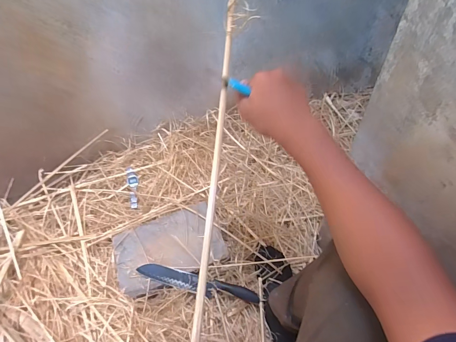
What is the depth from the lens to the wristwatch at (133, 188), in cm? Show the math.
Opposite edges: (131, 167), (134, 209)
True size across the view ≈ 13.3 cm
Size in pixels = sqrt((134 - 131)^2 + (209 - 167)^2) = 42 px
Focal length ≈ 290 px
Distance from the camera = focal length * true size / size in pixels = 290 * 13.3 / 42 = 91.8 cm
